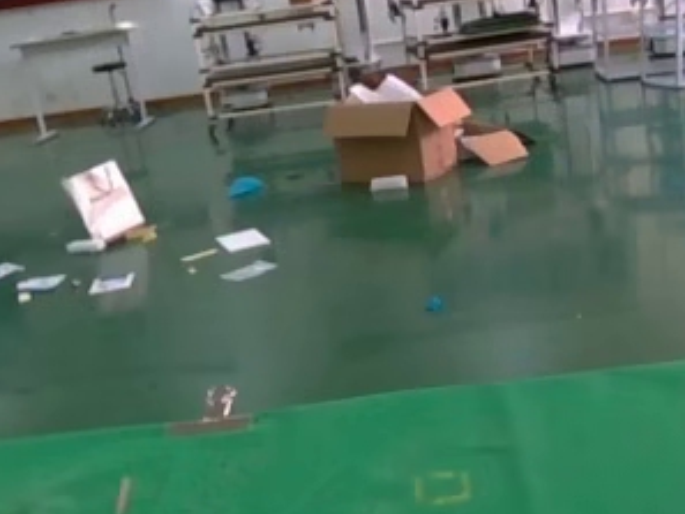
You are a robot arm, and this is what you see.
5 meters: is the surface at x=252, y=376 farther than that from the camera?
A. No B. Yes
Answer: A
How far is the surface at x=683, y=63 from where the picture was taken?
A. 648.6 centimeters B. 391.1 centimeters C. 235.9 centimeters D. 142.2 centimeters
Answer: A
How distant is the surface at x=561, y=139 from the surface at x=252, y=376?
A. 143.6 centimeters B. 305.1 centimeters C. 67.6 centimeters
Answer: B
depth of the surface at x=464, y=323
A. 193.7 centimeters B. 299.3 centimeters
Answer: B
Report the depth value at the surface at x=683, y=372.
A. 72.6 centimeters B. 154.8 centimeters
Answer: A
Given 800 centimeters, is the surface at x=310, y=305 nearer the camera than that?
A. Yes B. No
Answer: A
